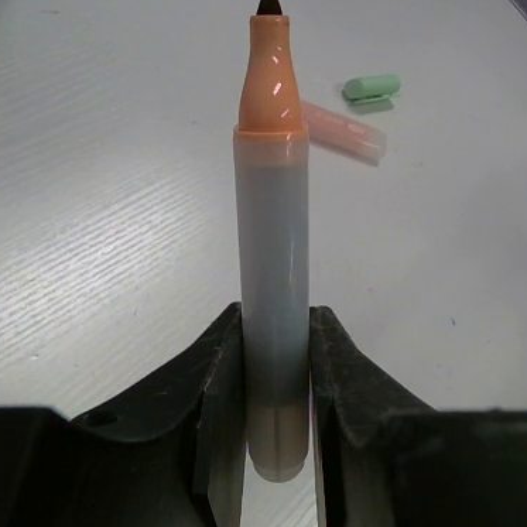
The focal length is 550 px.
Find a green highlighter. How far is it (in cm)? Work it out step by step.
Position in the image: (369, 88)
Endpoints: (342, 92), (400, 86)
Size in pixels = √((400 − 342)² + (92 − 86)²) = 58 px
Physical size ≈ 4.5 cm
Distance = focal length × physical size / size in pixels = 550 × 4.5 / 58 = 42.7 cm
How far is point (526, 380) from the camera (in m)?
0.378
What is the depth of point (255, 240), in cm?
10.9
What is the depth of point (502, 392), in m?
0.365
